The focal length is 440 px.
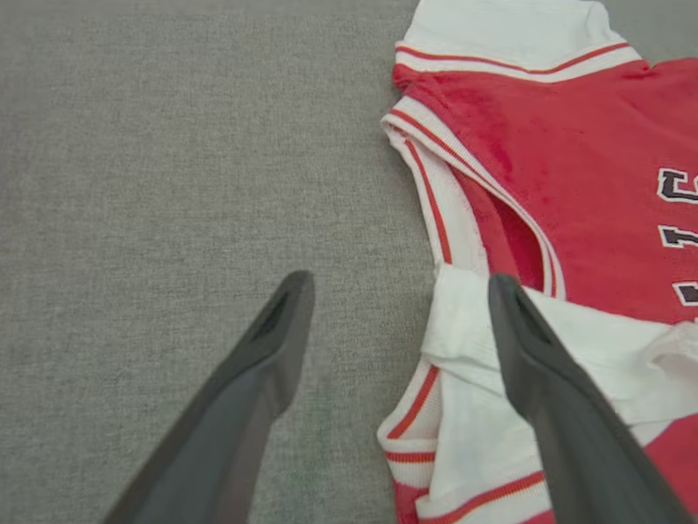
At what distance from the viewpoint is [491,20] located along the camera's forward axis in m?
0.272

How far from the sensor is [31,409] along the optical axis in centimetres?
15.5

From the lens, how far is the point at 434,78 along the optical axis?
0.749 feet

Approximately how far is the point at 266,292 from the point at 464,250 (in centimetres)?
8.6

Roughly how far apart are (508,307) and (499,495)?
0.092 metres

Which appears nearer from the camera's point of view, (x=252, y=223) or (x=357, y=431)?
(x=357, y=431)

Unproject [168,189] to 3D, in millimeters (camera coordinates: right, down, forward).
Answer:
(-78, -31, 195)

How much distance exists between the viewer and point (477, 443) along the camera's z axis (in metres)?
0.147

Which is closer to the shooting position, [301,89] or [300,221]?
[300,221]

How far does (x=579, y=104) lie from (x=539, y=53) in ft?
0.151

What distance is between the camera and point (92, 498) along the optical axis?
0.147 metres

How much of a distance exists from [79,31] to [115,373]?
0.193 meters

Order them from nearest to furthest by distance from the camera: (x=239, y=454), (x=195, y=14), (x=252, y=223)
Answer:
1. (x=239, y=454)
2. (x=252, y=223)
3. (x=195, y=14)

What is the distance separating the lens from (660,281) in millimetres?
193

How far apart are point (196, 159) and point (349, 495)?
0.155m

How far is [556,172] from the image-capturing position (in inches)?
8.49

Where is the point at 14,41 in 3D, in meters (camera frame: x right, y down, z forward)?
(-0.175, -0.116, 0.235)

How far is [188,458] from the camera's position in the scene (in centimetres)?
6.5

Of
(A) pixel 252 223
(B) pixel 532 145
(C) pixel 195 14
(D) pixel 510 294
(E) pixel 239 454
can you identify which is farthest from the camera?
(C) pixel 195 14

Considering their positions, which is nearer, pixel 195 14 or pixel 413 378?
pixel 413 378

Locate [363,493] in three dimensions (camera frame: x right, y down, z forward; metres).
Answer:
(0.005, 0.082, 0.153)

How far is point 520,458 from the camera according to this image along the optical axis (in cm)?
14.9

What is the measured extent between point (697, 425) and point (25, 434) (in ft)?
0.819
